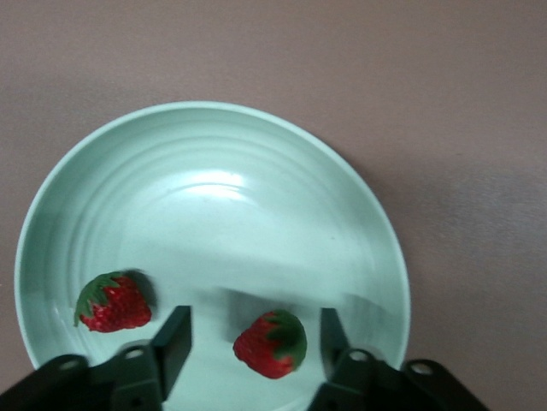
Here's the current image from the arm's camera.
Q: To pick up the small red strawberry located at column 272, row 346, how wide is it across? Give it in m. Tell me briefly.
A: 0.032 m or so.
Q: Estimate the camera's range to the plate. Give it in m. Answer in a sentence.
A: The camera is 0.177 m from the plate.
